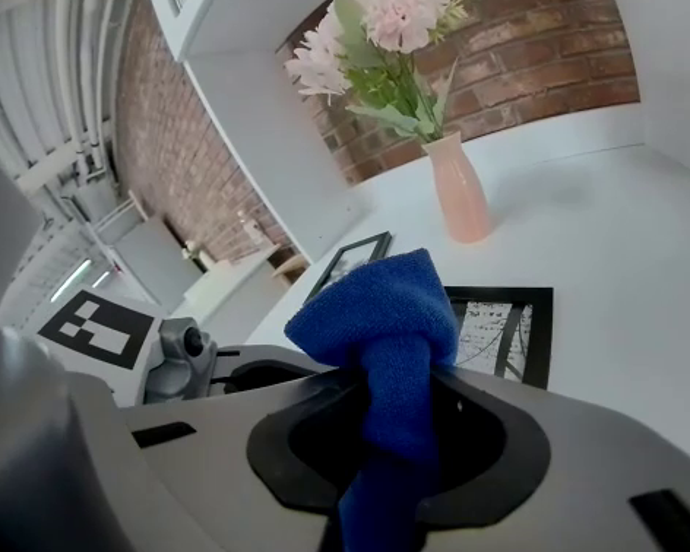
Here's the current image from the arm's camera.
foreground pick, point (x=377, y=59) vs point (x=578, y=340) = point (x=578, y=340)
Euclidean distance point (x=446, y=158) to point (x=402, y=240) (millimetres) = 165
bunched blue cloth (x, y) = (x=389, y=345)
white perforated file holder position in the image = not visible
